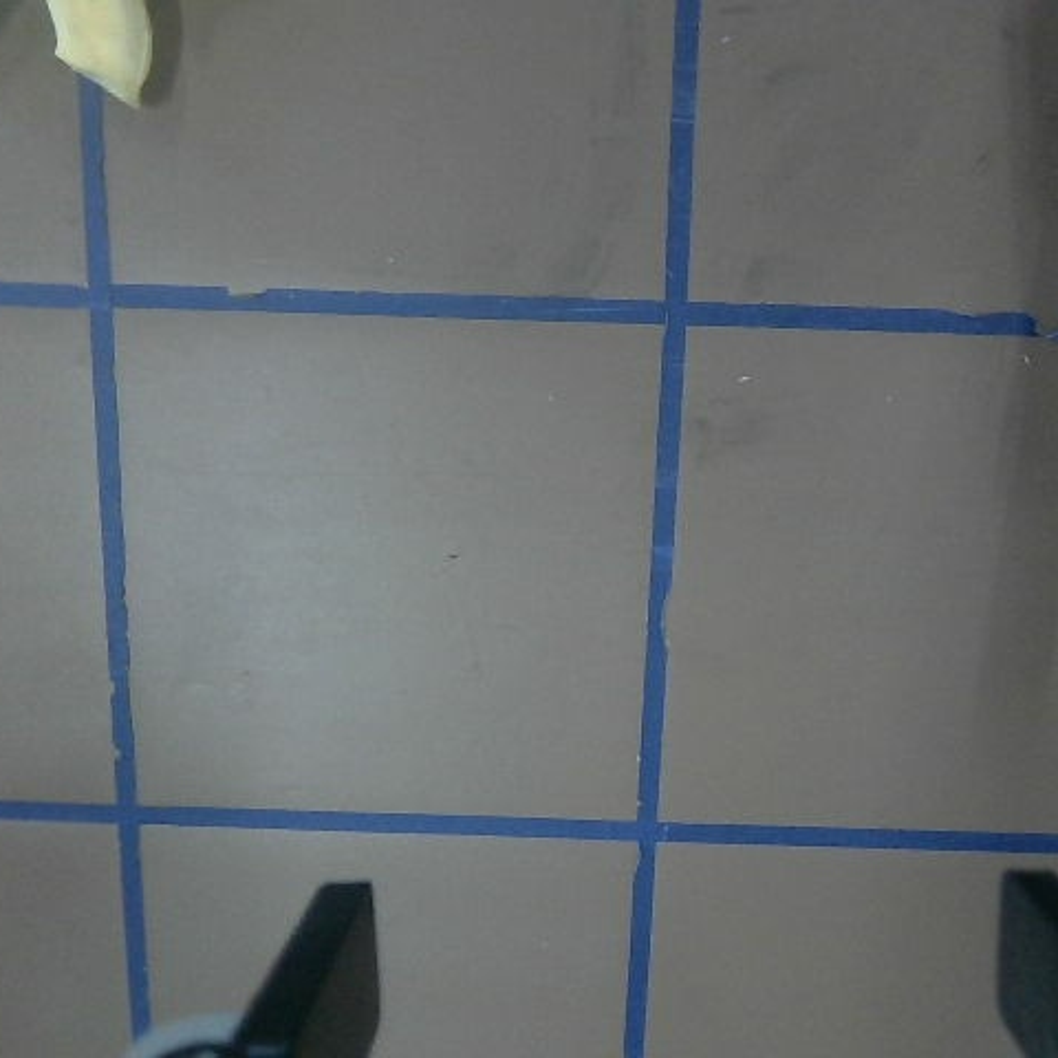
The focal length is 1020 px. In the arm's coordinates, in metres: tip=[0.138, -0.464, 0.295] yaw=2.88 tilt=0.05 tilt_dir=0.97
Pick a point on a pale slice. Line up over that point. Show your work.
Pale slice: at (104, 34)
Going straight down, the gripper lands at: (645, 567)
Gap right in the picture ≈ -0.204 m
Gap up in the picture ≈ 0.219 m
Picture right, in the arm's axes = (cos(yaw), sin(yaw)) = (cos(2.88), sin(2.88)) = (-0.966, 0.259)
Picture up, in the arm's axes = (-sin(yaw), cos(yaw)) = (-0.259, -0.966)
Move = gap right × picture right + gap up × picture up = -0.204 × (-0.966, 0.259) + 0.219 × (-0.259, -0.966) = (0.140, -0.264) m
New position = tip + move = (0.138, -0.464) + (0.140, -0.264) = (0.278, -0.728) m
Length of the move = √(0.140² + (-0.264)²) = 0.299 m
Lined up before the move (within 0.02 m)? 0.299 ≥ 0.02, so no
